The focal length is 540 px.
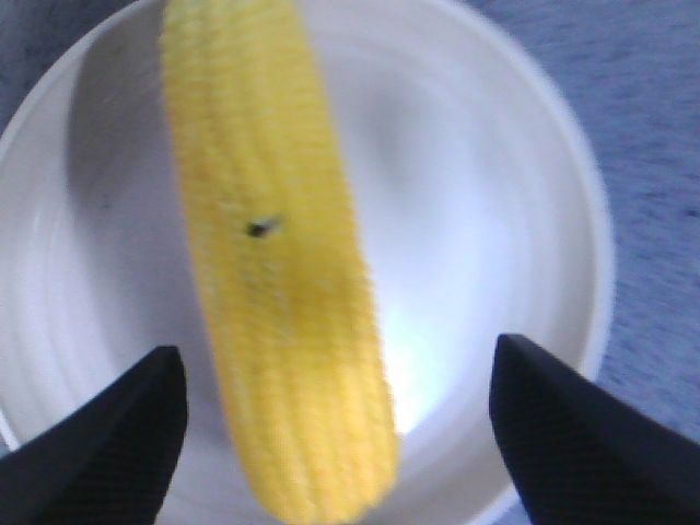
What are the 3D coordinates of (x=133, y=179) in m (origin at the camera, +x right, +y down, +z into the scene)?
(-0.070, -0.021, 0.189)

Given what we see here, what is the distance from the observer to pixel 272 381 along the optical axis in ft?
0.439

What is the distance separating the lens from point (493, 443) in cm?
18.4

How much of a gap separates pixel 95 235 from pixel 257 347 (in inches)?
3.53

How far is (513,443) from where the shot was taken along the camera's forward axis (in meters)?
0.107

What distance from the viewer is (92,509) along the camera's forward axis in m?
0.075

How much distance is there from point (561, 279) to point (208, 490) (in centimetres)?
14.2

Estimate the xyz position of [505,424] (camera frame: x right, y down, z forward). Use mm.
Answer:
(35, 38, 111)

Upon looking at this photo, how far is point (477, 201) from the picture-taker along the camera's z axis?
185 mm

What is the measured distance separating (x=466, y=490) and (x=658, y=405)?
8.1 centimetres

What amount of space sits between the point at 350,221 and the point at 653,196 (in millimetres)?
125

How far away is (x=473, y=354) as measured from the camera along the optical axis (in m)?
0.193

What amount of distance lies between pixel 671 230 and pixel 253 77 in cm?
16.0

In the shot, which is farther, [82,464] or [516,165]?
[516,165]

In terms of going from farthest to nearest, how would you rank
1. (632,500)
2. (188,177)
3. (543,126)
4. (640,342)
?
1. (640,342)
2. (543,126)
3. (188,177)
4. (632,500)

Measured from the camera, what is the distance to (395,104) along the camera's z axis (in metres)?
0.184

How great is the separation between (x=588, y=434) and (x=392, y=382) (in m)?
0.117

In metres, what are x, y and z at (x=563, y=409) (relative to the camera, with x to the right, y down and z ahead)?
(0.036, 0.027, 0.087)

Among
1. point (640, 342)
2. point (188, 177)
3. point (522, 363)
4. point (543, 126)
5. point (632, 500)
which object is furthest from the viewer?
point (640, 342)

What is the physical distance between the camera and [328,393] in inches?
5.36

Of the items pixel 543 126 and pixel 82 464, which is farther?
pixel 543 126

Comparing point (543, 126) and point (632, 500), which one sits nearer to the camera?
point (632, 500)

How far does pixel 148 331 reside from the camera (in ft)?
0.637
